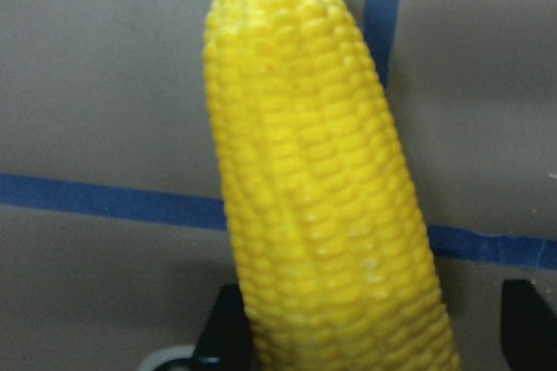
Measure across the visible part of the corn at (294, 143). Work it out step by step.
Physical span ≈ 4.2 cm
Edges: (218, 164), (391, 118)
Span in pixels = √((391 - 218)² + (164 - 118)²) = 179 px
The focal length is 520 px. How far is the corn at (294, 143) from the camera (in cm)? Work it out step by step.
Depth = focal length × physical span / span in pixels = 520 × 4.2 / 179 = 12.2 cm
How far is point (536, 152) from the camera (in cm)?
15.6
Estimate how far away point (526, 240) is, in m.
0.16
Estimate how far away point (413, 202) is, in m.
0.12
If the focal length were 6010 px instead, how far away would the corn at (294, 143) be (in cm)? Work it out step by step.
Depth = focal length × physical span / span in pixels = 6010 × 4.2 / 179 = 141.0 cm
